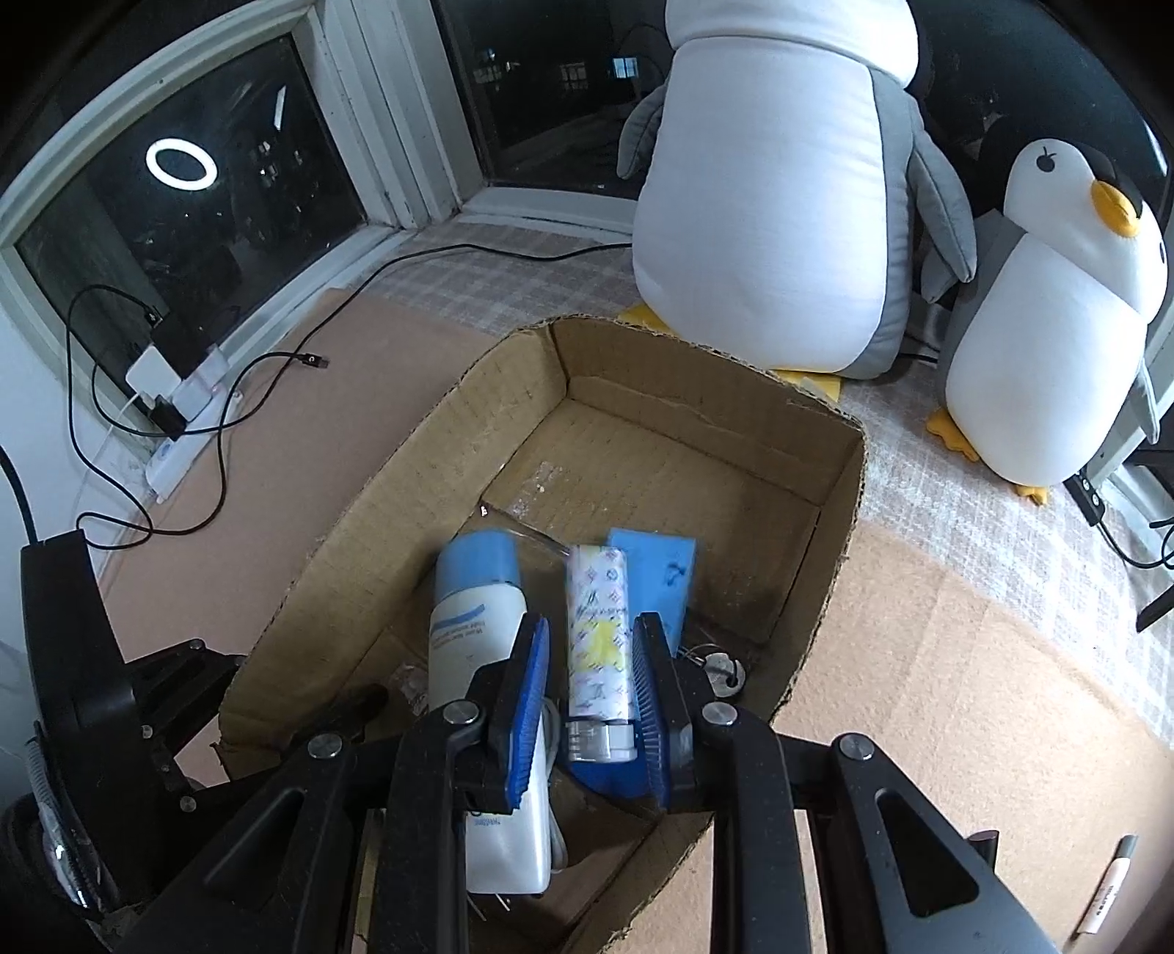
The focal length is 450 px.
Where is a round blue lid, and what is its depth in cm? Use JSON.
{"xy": [478, 558], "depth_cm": 18.3}
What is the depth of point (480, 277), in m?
0.361
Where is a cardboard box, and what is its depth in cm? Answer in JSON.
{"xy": [585, 428], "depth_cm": 24.4}
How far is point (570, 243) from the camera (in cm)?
36.7
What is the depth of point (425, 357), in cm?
30.8
